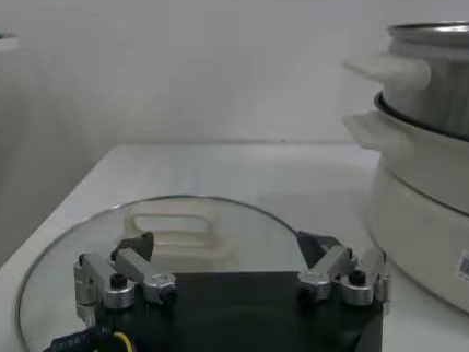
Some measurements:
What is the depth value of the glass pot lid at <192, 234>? 34 cm.
